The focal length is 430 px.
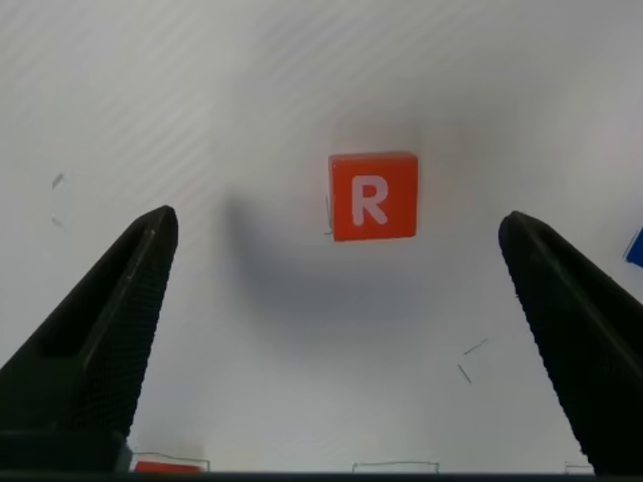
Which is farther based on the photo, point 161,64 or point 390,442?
point 390,442

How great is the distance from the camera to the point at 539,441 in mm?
212

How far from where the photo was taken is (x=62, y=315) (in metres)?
0.080

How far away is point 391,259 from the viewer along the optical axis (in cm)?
17.6

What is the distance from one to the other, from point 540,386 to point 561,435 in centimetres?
3.3

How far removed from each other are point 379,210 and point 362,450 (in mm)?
124

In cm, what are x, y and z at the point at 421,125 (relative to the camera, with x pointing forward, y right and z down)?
(15.9, 3.6, -4.2)

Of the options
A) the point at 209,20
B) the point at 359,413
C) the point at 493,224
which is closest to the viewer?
the point at 209,20

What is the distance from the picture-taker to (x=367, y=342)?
18.8 centimetres

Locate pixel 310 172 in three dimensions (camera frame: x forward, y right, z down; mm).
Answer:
(162, -4, -26)

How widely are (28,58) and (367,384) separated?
7.24 inches

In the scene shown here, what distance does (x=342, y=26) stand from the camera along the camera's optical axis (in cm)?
14.7

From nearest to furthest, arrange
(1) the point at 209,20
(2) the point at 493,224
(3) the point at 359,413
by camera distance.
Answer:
(1) the point at 209,20
(2) the point at 493,224
(3) the point at 359,413

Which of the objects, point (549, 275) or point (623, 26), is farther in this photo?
point (623, 26)

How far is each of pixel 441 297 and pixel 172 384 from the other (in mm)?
123

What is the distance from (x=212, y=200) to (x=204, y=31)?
0.059 metres

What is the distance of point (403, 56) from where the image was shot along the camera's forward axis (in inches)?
5.95

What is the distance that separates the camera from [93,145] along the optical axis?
154 mm

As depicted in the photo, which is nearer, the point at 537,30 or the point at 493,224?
the point at 537,30

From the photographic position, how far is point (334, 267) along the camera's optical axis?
0.175 metres

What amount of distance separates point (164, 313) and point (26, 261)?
0.190 feet

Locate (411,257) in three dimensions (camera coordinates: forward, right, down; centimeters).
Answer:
(17.6, 3.6, 0.7)

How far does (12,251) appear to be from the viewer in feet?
0.541
